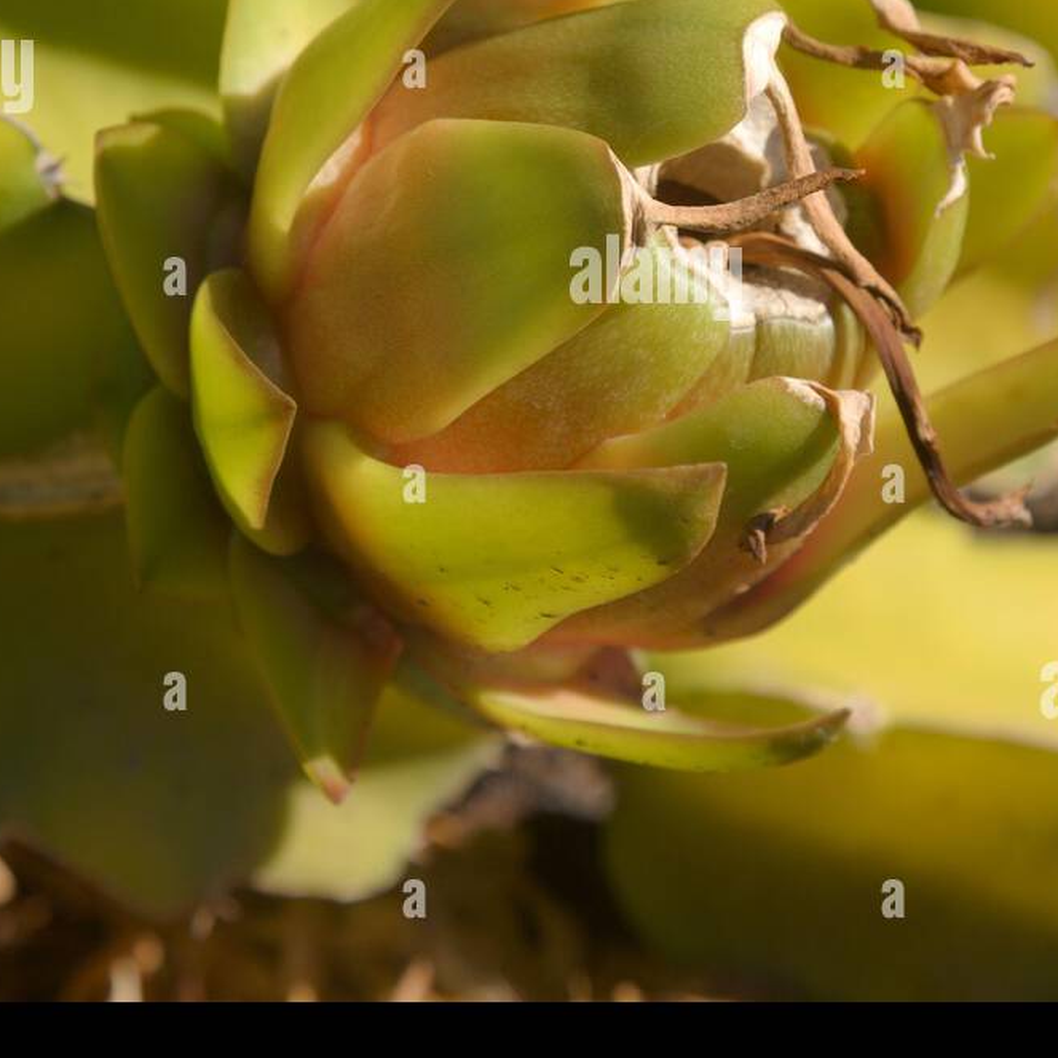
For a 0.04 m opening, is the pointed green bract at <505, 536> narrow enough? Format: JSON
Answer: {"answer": true}
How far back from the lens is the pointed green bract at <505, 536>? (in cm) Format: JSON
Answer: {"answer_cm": 28.0}
